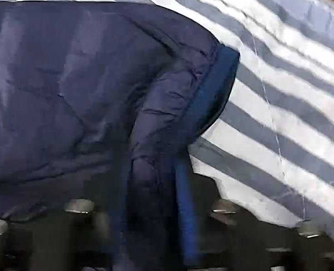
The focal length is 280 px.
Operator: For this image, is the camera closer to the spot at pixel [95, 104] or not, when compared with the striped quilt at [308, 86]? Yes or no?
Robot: yes
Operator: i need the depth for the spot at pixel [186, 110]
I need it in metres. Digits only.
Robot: 0.137
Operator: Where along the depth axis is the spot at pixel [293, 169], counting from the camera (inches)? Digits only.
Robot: 6.5
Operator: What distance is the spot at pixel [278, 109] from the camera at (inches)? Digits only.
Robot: 6.9
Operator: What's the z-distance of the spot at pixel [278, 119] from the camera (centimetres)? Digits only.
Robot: 17.2
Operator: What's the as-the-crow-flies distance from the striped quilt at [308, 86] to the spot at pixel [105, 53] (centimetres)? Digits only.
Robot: 13.9
